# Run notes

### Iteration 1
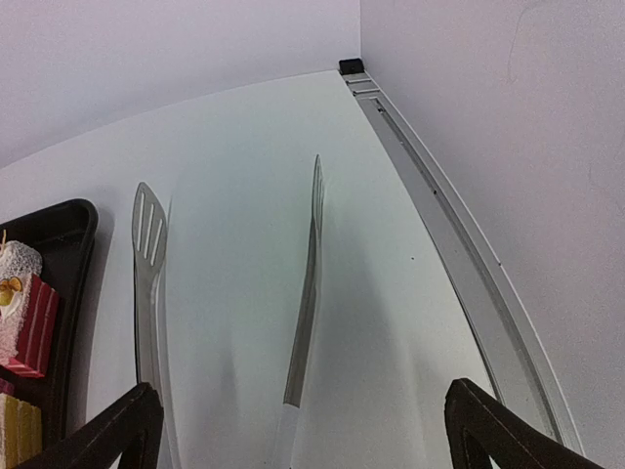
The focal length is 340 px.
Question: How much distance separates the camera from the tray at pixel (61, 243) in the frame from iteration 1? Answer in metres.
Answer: 0.239

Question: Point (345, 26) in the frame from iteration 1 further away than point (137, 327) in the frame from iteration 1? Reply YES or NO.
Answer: YES


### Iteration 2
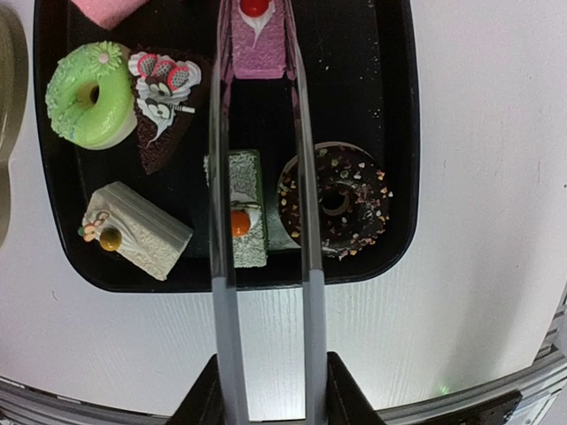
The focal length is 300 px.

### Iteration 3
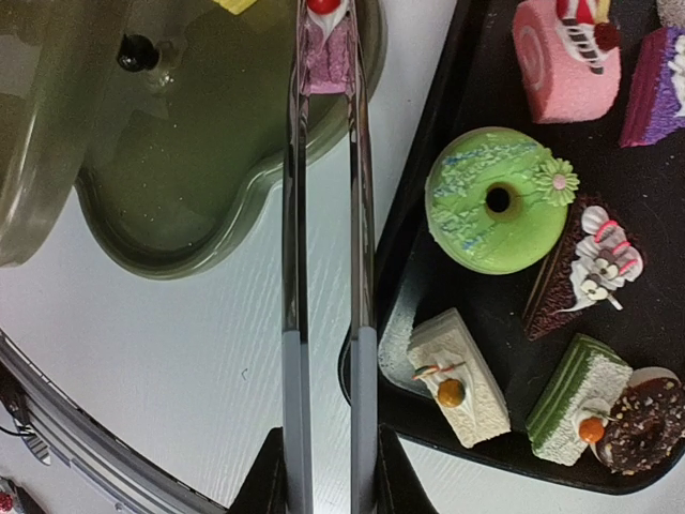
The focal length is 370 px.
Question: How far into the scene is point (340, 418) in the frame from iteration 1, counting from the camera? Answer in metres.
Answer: 0.145


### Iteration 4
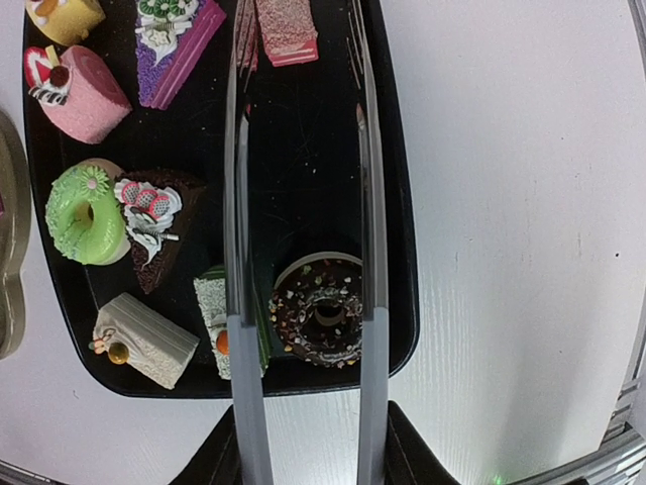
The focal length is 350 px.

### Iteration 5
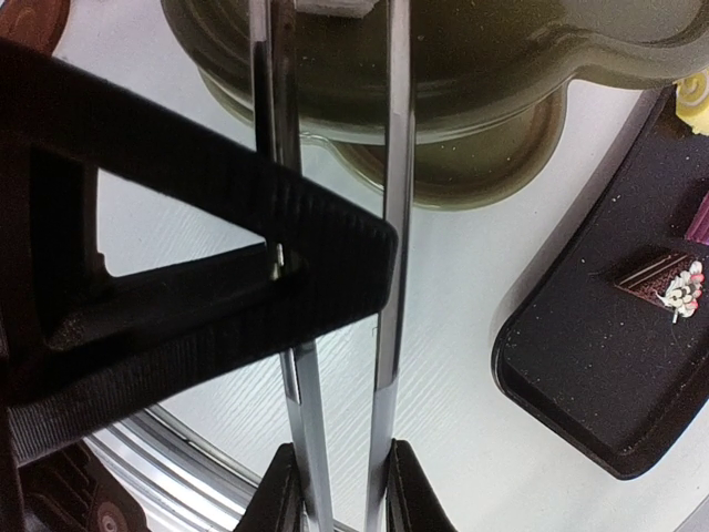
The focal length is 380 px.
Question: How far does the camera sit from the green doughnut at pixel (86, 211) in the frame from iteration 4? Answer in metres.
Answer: 0.194

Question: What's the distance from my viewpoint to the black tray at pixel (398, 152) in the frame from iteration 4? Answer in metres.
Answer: 0.172

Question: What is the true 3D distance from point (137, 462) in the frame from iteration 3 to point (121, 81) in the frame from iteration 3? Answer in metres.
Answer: 0.345

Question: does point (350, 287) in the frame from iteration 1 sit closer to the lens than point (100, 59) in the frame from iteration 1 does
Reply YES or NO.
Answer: YES

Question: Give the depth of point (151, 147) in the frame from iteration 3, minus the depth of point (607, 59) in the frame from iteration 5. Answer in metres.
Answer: 0.139

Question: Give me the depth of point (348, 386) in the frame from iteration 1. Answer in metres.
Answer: 0.154

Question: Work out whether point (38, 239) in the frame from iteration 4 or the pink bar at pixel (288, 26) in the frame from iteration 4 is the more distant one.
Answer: point (38, 239) in the frame from iteration 4

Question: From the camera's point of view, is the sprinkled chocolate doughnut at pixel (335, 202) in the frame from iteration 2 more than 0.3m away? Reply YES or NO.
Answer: NO

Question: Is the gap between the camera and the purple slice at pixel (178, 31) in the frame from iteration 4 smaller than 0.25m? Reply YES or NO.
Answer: YES

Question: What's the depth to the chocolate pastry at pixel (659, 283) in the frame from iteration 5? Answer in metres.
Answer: 0.204

